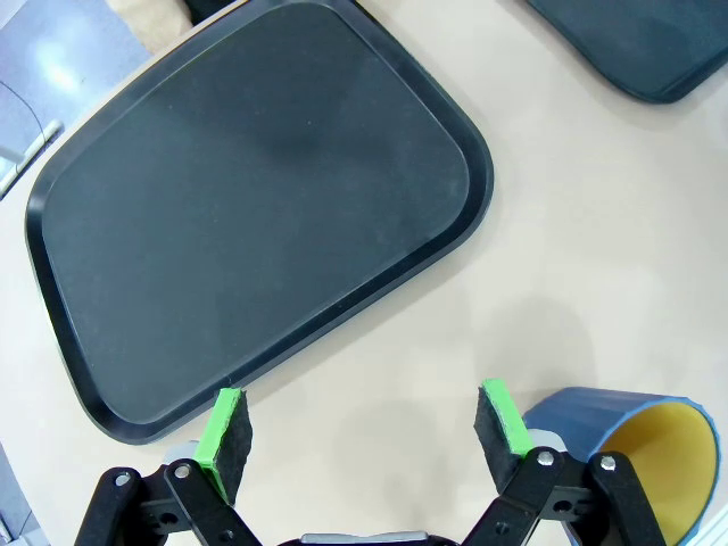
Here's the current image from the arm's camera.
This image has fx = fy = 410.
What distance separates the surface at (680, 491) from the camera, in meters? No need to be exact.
The z-distance from the camera to the surface at (680, 491) is 0.13 metres.
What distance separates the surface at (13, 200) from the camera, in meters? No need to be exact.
The z-distance from the camera to the surface at (13, 200) is 0.30 metres.
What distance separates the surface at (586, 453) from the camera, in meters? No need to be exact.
The z-distance from the camera to the surface at (586, 453) is 0.13 metres.
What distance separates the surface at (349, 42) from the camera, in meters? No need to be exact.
The z-distance from the camera to the surface at (349, 42) is 0.28 metres.
